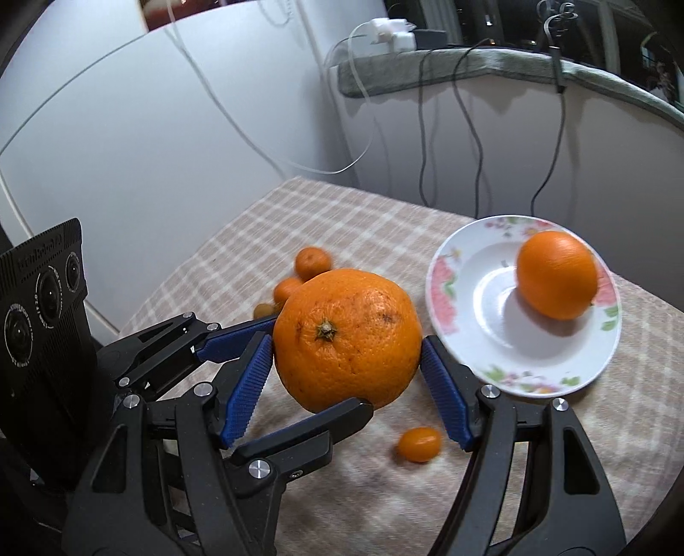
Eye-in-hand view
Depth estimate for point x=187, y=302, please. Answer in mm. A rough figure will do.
312 millimeters
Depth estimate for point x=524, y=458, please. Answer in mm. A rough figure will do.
110 millimeters
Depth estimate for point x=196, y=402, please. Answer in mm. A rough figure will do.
65 millimeters
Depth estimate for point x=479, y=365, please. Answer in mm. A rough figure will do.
144 millimeters
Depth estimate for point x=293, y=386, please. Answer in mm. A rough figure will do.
103 millimeters
